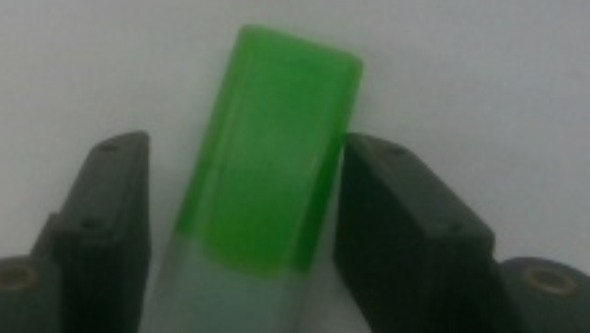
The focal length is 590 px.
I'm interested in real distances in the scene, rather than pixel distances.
* **straight-line distance the spot at (x=71, y=104) to the spot at (x=391, y=106):** 6.2 cm
* **the spot at (x=266, y=147)–the spot at (x=307, y=87) distance:** 1.3 cm
* **more remote of the spot at (x=71, y=104) and the spot at (x=98, y=247):** the spot at (x=71, y=104)
* **the spot at (x=391, y=106) camera distance:** 12.0 cm
* **depth reading for the spot at (x=77, y=253):** 6.6 cm
* **Euclidean distance the spot at (x=77, y=253) to the spot at (x=98, y=247):** 0.3 cm
* **sensor-to-spot at (x=20, y=47) distance:** 10.8 cm
* **depth of the spot at (x=266, y=147):** 9.9 cm
